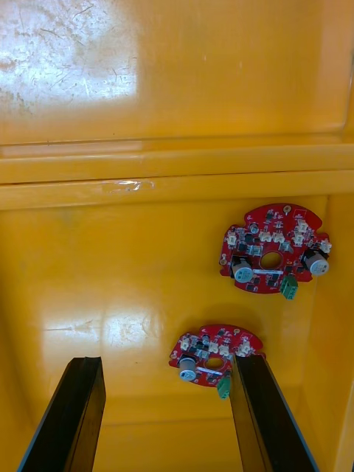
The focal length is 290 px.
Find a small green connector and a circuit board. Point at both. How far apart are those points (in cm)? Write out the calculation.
Small green connector: pixel (289, 285), depth ≈ 25.5 cm
Circuit board: pixel (289, 233), depth ≈ 24.0 cm
Offset across the image ≈ 4.7 cm
Depth offset = 25.5 - 24.0 = 1.5 cm
Total distance = sqrt(offset across the image^2 + depth offset^2) = sqrt(4.7^2 + 1.5^2) = 4.9 cm
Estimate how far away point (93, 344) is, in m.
0.287
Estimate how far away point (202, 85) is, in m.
0.214
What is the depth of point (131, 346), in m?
0.290
